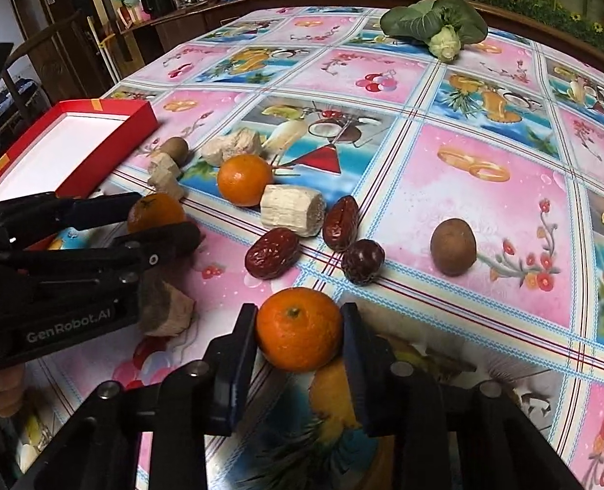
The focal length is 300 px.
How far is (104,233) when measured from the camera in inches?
7.05

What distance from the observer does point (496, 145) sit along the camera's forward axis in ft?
0.598

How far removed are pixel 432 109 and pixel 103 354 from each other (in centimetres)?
28.7

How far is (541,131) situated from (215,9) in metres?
1.494

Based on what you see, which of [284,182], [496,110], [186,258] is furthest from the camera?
[496,110]

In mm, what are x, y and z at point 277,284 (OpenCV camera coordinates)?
(-12, 19, 142)

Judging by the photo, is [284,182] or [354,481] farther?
[284,182]

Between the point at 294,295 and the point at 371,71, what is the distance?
10.57 inches

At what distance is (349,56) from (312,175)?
0.727 feet

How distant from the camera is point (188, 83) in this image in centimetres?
31.9

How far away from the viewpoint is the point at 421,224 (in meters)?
0.151

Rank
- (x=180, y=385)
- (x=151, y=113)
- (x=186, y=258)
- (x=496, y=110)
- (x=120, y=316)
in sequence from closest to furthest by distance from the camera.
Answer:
(x=180, y=385)
(x=120, y=316)
(x=186, y=258)
(x=496, y=110)
(x=151, y=113)

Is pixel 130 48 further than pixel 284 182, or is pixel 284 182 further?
pixel 130 48

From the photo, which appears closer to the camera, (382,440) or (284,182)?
(382,440)

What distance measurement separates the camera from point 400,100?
0.740ft

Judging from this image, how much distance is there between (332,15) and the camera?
1.326 ft

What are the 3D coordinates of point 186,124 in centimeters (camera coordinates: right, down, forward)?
(-10.7, -11.2, 25.0)

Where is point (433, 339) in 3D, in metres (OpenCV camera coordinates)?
(0.056, 0.041, 0.116)

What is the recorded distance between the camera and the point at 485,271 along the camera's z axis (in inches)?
5.11

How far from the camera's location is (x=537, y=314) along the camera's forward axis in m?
0.111

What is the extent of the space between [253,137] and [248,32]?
39.8cm

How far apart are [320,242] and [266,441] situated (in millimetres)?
98

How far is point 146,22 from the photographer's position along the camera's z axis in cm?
121.8
